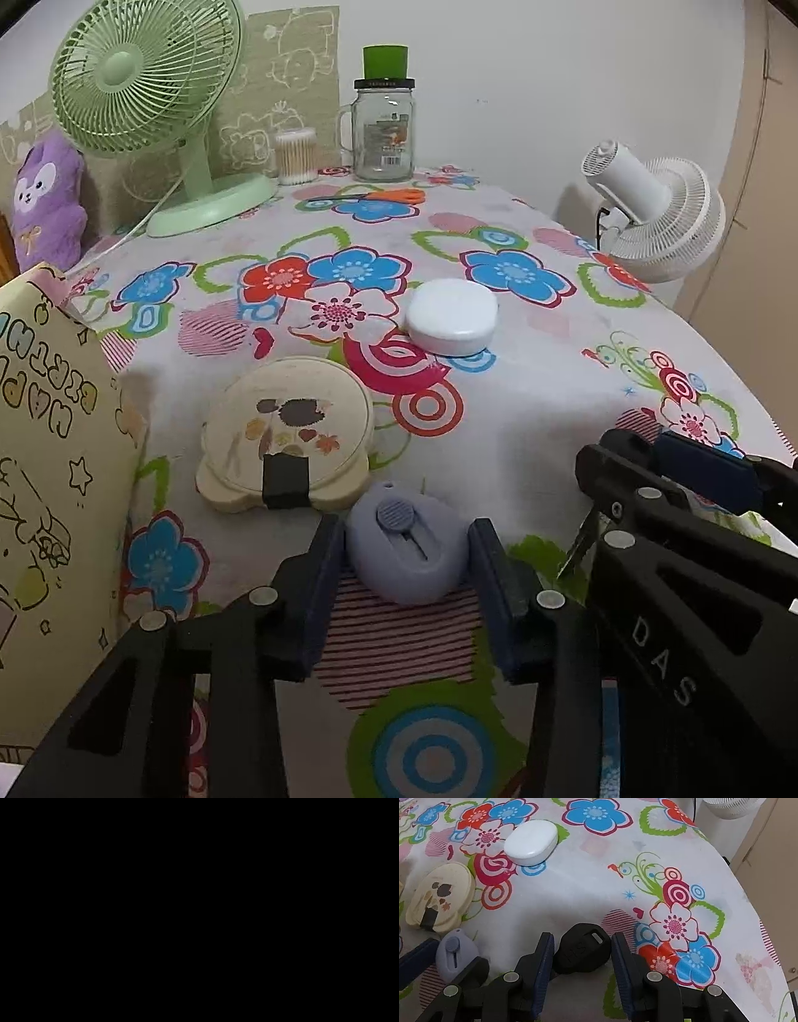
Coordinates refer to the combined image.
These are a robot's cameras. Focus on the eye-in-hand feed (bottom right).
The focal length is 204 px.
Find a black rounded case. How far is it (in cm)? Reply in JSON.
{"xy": [583, 953], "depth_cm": 11.5}
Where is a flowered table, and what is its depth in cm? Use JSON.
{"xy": [583, 889], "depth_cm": 16.4}
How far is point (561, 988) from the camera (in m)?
0.117
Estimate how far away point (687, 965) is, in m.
0.122
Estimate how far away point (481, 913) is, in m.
0.151
